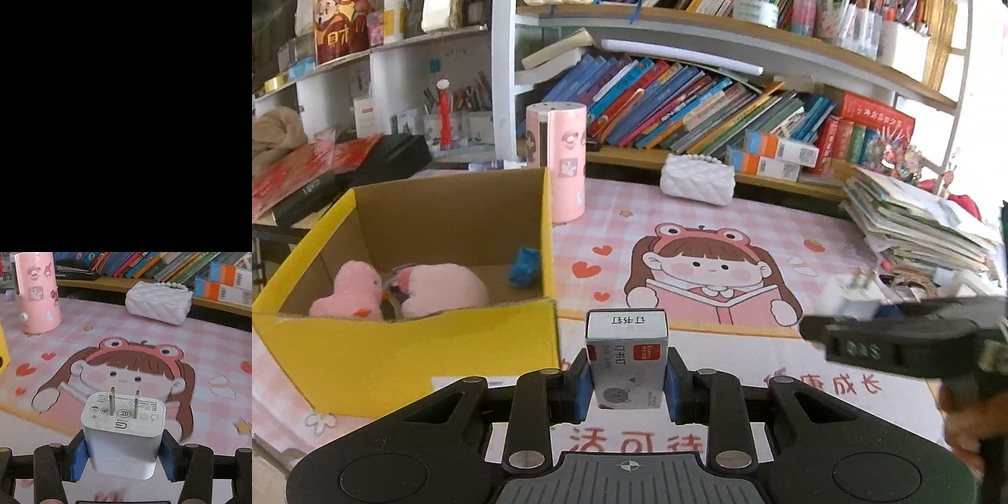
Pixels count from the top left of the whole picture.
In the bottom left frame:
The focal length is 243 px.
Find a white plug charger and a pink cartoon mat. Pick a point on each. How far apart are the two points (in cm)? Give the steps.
White plug charger: pixel (124, 441), depth ≈ 11.0 cm
Pink cartoon mat: pixel (131, 369), depth ≈ 35.1 cm
Difference in the image plane ≈ 4.2 cm
Depth difference = 35.1 - 11.0 = 24.1 cm
Straight-line distance = √(difference in the image plane² + depth difference²) = √(4.2² + 24.1²) = 24.5 cm
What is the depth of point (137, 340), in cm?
41.7
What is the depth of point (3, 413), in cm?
28.0
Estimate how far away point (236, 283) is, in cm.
44.2
